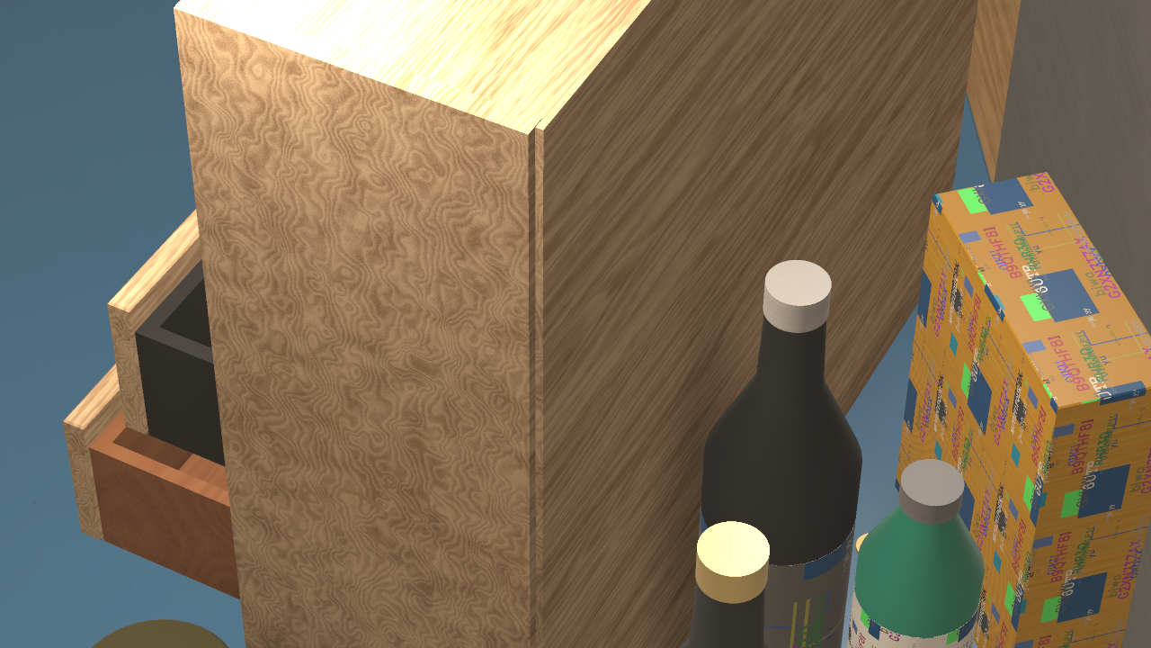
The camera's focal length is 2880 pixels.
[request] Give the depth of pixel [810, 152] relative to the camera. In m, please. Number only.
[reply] 1.41
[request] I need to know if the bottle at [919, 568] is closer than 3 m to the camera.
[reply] Yes
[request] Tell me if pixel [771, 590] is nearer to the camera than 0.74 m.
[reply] No
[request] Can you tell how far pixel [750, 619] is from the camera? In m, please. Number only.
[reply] 1.20
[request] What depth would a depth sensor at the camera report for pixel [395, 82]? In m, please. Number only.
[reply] 1.10
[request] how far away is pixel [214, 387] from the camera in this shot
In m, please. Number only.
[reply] 1.31
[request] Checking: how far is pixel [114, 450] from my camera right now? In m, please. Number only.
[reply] 1.39
